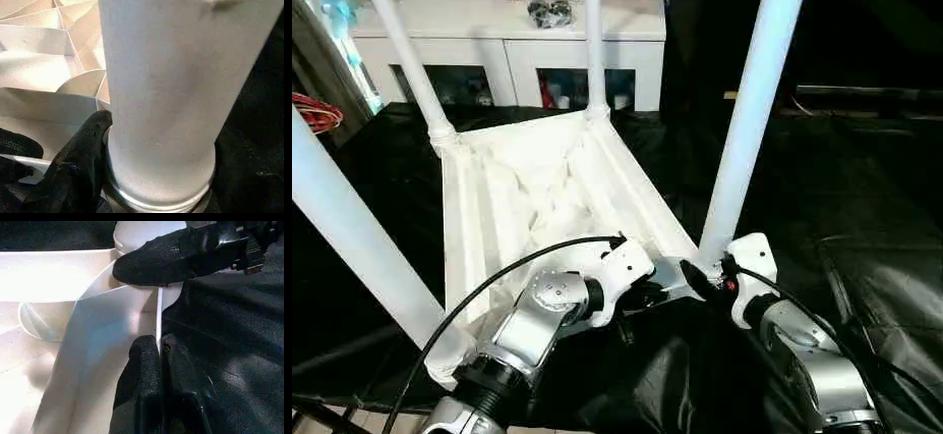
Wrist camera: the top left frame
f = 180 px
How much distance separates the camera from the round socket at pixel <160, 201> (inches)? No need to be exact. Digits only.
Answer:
3
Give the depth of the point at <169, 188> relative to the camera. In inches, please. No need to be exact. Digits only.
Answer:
3
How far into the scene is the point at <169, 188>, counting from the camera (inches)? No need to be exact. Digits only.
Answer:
3
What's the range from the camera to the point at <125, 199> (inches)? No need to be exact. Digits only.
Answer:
3
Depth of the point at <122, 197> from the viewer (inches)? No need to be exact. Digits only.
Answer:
3
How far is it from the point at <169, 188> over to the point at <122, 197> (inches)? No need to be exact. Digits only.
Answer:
1
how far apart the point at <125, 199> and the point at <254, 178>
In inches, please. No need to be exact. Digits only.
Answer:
2
